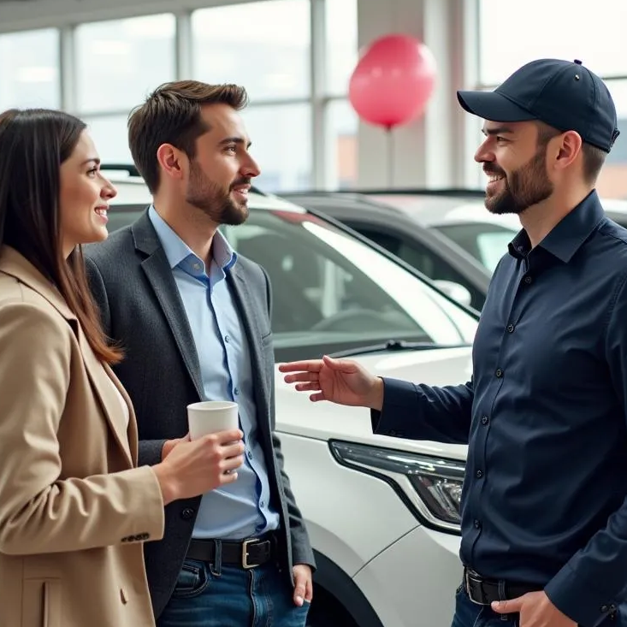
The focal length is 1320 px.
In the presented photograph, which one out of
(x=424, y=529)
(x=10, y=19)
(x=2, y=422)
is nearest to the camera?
(x=2, y=422)

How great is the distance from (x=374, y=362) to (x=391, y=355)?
0.10 meters

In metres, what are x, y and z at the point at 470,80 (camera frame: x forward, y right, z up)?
(11.56, 1.37, 2.02)

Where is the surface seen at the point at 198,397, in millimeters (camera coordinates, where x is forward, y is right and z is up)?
(2086, -181, -132)

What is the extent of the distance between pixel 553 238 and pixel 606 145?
168 millimetres

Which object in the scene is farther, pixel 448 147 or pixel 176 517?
pixel 448 147

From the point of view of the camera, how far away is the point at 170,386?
2.08 meters

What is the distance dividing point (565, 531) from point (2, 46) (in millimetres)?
14535

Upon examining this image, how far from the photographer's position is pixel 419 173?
1134cm

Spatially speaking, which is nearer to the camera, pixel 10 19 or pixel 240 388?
pixel 240 388

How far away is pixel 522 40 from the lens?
11509 millimetres

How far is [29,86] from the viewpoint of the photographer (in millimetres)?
15363

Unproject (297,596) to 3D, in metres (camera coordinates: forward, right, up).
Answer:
(2.19, -0.03, -0.47)

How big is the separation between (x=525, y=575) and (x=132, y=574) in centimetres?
58

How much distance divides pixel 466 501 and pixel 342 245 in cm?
182

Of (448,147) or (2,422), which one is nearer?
(2,422)

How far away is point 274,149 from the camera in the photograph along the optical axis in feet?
43.7

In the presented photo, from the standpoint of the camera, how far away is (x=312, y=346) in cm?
342

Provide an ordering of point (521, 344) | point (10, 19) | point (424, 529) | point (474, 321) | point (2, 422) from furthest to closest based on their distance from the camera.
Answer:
point (10, 19) > point (474, 321) > point (424, 529) > point (521, 344) > point (2, 422)

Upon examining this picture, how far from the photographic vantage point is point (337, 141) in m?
12.8

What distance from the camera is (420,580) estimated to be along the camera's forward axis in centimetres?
245

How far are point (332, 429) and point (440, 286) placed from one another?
180 cm

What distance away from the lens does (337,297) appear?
12.6 ft
